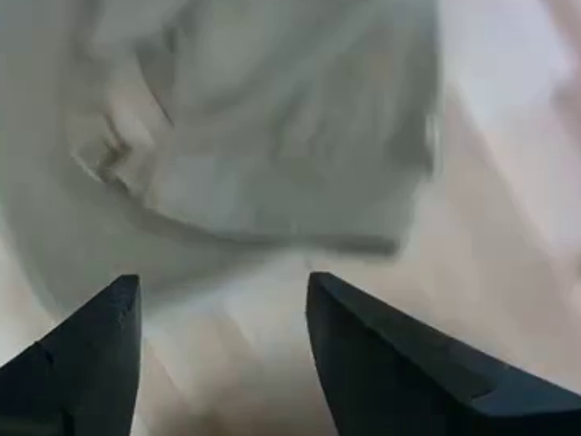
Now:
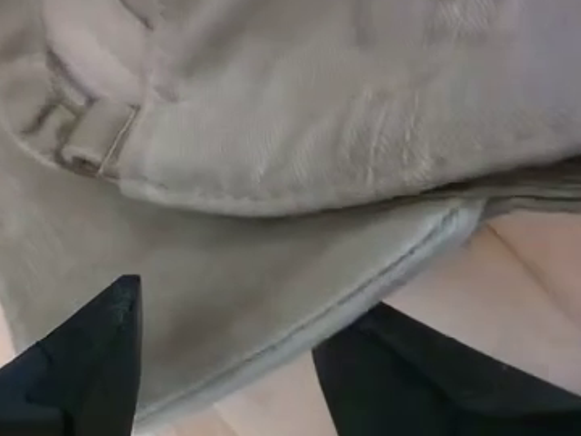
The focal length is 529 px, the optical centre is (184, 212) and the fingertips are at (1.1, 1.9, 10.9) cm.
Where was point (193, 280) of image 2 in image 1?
[171, 257]
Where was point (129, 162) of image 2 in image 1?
[151, 192]
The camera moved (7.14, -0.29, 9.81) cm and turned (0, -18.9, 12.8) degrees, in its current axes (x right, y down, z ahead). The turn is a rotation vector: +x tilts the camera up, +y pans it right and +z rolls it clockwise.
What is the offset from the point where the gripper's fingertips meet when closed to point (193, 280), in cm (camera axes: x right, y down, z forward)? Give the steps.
In image 1: (171, 257)
Lens distortion: small
Without the rotation = (171, 257) rotated by (0, 18.9, -12.8) degrees = (360, 241)
Disparity in x = 360 - 193 = 167 px
Pixels from centre = 360 - 184 = 176 px
Depth = (focal length × move right - pixels from centre × move ahead) / disparity = (529 × 7.14 - 176 × 9.81) / 167 = (3777.06 - 1726.56) / 167 = 2050.5 / 167 = 12.3 cm
Right of the camera = (x - centre x) × depth / focal length = (193 - 184) × 12.3 / 529 = 0.2 cm
Down from the camera = (y - centre y) × depth / focal length = (280 - 212) × 12.3 / 529 = 1.6 cm
Offset = (right, down, depth) - fingertips = (0.2, 1.6, 12.3) - (1.1, 1.9, 10.9) = (-0.9, -0.3, 1.4) cm
Would closing now pinch that exact spot? maybe
